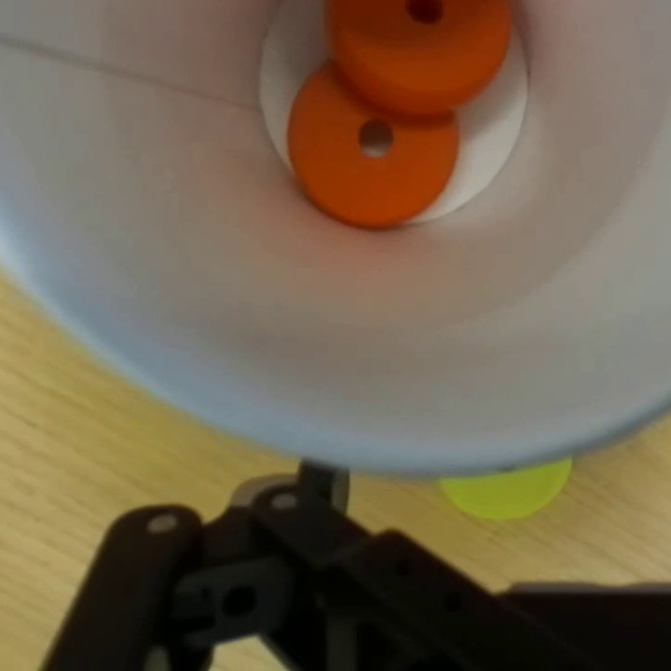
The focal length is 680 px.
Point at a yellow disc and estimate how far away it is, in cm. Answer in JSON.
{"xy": [511, 495], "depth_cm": 17.5}
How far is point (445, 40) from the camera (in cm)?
13.2
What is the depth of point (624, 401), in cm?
6.6
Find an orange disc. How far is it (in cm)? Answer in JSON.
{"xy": [420, 49], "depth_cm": 13.1}
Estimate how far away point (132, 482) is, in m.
0.182
